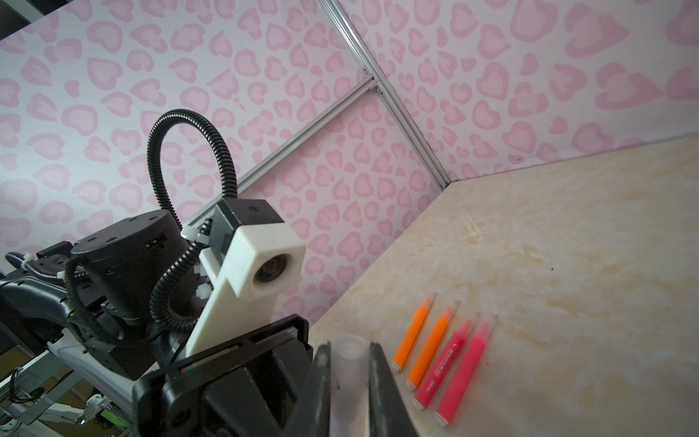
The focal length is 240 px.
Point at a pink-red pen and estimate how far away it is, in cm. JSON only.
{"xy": [430, 383], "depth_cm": 29.4}
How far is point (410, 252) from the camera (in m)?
0.60
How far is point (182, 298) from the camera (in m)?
0.18
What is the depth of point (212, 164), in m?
0.66
